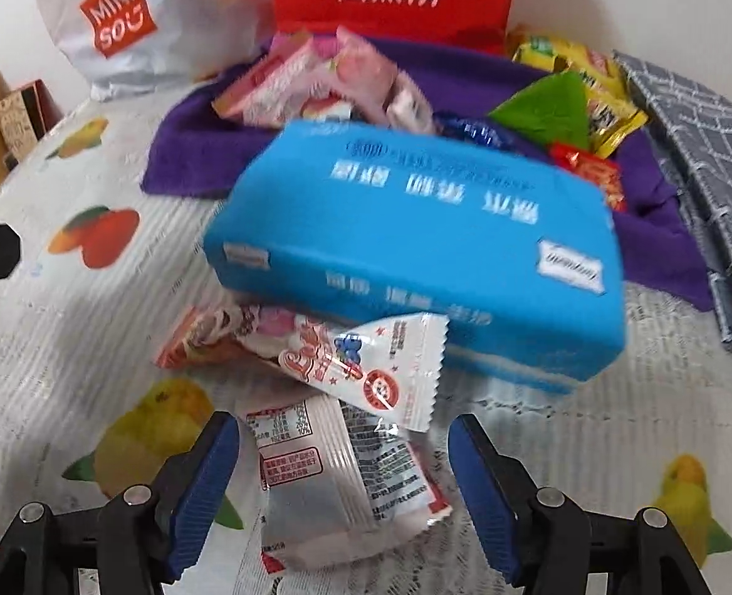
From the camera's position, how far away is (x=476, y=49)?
29.8 cm

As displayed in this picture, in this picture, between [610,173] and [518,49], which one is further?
[518,49]

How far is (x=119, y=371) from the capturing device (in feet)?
0.513

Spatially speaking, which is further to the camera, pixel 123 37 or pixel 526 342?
pixel 123 37

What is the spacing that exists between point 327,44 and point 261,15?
21.1 cm

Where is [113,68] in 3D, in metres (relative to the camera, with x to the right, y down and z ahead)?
(-0.278, -0.265, 0.309)

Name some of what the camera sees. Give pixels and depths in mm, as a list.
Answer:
- silver snack packet [336, 489]: 114 mm

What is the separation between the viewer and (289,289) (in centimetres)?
13.8

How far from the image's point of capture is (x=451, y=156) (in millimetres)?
148

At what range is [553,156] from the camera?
0.229 m

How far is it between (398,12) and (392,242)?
296mm

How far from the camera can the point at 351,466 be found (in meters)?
0.118

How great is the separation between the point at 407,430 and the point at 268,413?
5.2 centimetres

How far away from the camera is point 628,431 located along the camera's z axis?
0.141 meters

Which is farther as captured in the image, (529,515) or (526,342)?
(526,342)

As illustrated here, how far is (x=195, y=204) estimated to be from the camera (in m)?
0.222

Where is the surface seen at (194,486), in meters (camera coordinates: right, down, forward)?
(-0.040, 0.044, 0.076)

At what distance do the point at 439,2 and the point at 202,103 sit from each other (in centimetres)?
22.5
